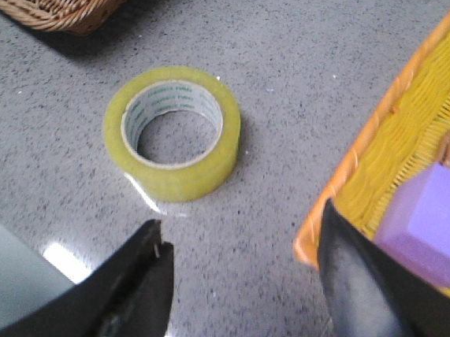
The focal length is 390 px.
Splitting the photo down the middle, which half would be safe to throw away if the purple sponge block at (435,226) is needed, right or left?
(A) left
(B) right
(A) left
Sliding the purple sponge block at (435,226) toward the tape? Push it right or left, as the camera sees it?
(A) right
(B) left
(B) left
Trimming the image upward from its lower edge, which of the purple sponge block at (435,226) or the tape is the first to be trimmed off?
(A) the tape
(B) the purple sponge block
(B) the purple sponge block
